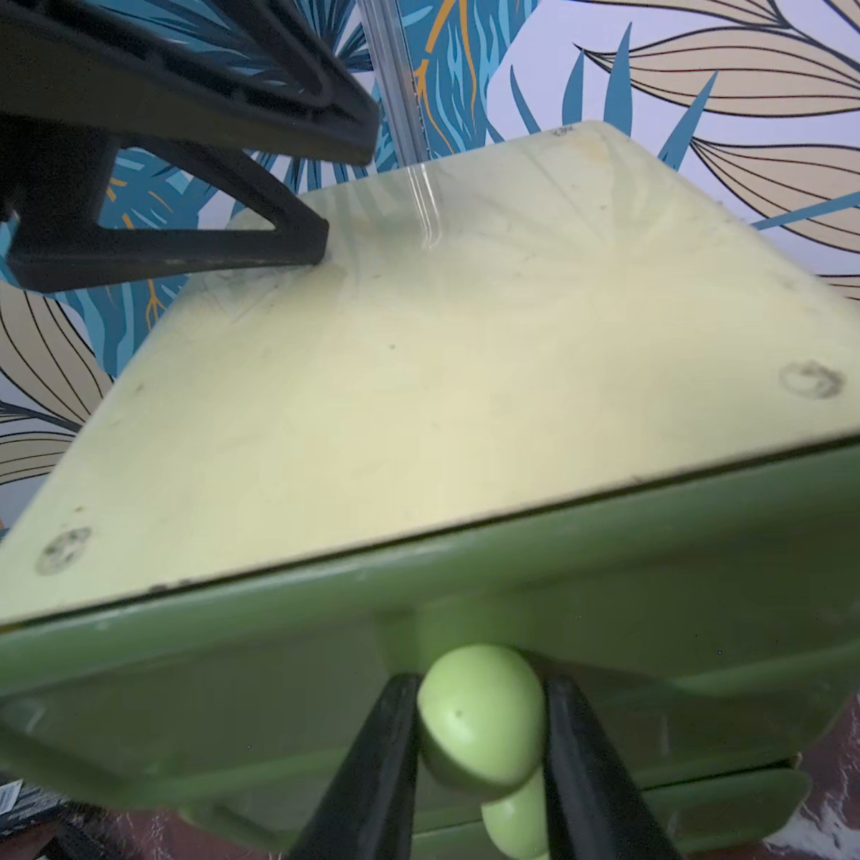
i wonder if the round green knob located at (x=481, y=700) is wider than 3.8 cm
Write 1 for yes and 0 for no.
0
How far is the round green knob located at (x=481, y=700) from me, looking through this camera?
around 81 mm
